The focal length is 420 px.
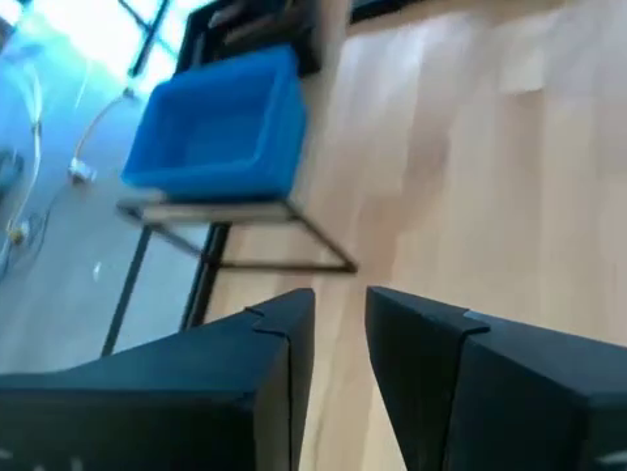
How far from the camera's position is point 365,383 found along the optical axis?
0.43 m

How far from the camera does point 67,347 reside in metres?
1.79

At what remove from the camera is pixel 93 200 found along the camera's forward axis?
2.23 metres

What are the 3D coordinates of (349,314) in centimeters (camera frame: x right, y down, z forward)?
(3.9, 8.7, 46.8)

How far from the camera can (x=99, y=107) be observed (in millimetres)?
2688

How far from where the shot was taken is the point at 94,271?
1.95 metres

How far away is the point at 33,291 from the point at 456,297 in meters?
2.32

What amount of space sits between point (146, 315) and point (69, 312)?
1.616ft

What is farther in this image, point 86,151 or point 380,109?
point 86,151

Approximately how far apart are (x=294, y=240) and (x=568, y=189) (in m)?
0.31

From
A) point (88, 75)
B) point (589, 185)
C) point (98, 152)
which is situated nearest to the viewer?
point (589, 185)

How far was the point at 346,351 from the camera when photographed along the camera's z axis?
0.45 meters

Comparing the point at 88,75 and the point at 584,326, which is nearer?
the point at 584,326

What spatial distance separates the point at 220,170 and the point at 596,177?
1.179 ft

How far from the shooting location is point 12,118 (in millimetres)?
2985

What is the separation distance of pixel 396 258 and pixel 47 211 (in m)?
2.54

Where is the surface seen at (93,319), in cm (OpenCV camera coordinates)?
(-96.0, 36.8, 180.0)

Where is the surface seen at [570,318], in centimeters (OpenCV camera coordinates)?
(22.5, 7.3, 37.5)

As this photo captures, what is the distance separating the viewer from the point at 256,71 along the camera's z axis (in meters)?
0.39

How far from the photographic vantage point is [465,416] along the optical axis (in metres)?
0.06

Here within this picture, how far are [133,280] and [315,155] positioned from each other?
1.63 m

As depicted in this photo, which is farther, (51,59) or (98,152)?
(51,59)

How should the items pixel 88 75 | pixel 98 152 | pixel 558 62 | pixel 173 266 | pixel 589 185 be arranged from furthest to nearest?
pixel 88 75
pixel 98 152
pixel 173 266
pixel 558 62
pixel 589 185
